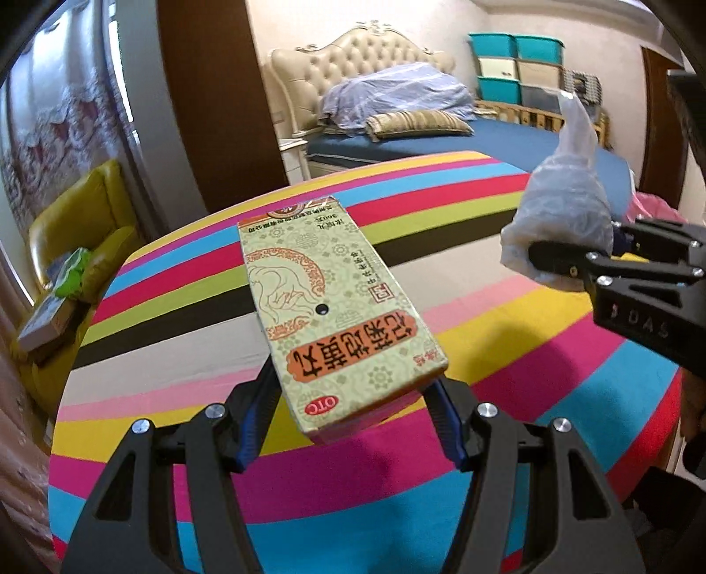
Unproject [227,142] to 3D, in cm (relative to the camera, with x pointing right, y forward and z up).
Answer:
(-34.1, 60.7, 39.6)

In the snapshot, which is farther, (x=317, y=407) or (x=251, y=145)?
(x=251, y=145)

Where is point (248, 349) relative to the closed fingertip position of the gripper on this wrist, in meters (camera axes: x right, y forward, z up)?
(-0.078, 0.059, -0.011)

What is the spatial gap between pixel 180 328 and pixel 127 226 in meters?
1.256

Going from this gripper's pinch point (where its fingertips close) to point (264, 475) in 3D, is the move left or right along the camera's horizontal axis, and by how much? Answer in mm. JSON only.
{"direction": "left", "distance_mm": 48}

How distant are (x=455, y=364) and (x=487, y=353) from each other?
0.90 inches

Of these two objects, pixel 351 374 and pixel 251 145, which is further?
pixel 251 145

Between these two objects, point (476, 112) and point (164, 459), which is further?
point (476, 112)

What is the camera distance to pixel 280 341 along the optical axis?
84mm

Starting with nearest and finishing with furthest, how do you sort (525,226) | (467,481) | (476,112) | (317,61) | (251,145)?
1. (467,481)
2. (525,226)
3. (251,145)
4. (317,61)
5. (476,112)

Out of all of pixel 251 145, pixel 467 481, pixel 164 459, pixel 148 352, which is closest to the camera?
pixel 164 459

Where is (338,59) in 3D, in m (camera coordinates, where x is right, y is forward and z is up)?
(-0.111, 1.523, 1.732)

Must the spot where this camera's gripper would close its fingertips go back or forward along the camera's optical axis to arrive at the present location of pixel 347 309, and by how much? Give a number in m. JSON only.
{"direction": "back", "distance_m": 0.038}

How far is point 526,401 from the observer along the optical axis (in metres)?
0.124

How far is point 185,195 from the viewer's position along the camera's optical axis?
125.5 centimetres

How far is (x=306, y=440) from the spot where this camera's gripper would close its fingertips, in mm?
57

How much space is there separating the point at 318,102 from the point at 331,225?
198.5 centimetres

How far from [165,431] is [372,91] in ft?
6.117

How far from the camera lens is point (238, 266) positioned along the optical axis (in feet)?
0.926

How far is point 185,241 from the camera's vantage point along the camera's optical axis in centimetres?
37.8

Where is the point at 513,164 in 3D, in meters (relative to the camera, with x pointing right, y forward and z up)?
(0.583, 0.789, 0.447)

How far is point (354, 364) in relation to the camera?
0.263 ft

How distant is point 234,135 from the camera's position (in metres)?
0.608

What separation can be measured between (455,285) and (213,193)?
706 mm

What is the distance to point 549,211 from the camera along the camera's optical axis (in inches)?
4.59

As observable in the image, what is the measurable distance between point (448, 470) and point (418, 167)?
0.456 m

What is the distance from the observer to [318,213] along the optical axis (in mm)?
122
